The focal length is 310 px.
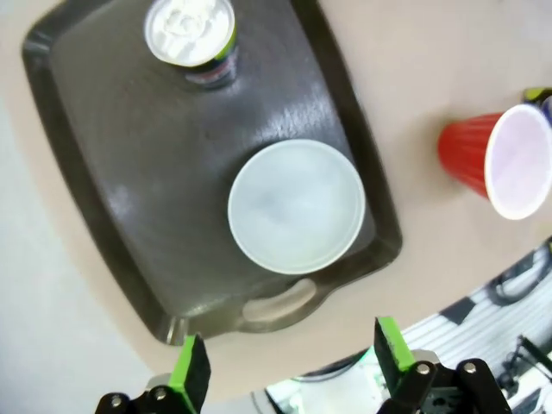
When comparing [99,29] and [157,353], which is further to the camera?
[157,353]

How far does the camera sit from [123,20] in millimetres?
228

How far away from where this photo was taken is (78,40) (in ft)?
0.747

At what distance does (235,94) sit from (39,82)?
0.199 metres

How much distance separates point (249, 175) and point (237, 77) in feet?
0.292

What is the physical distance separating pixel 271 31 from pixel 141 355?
1.299ft

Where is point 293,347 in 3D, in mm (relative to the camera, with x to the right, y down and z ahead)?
(31, 170, 375)

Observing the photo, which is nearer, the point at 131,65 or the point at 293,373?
the point at 131,65

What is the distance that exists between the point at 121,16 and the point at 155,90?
84mm

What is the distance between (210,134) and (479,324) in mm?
665

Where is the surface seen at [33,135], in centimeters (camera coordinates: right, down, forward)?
(-24.3, -8.0, 25.0)

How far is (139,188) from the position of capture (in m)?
0.281

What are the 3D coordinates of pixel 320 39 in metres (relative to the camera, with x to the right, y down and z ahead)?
(0.047, -0.161, 0.255)

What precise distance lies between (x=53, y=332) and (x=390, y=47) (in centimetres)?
56.4

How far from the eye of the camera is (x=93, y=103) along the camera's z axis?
0.250 meters

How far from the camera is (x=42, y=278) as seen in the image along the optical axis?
1.039ft

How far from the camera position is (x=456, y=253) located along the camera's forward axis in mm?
371

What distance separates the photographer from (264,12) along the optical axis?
0.244 meters

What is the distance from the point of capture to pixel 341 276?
1.071ft

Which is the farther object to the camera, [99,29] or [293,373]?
[293,373]

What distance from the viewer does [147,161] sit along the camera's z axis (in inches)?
10.77
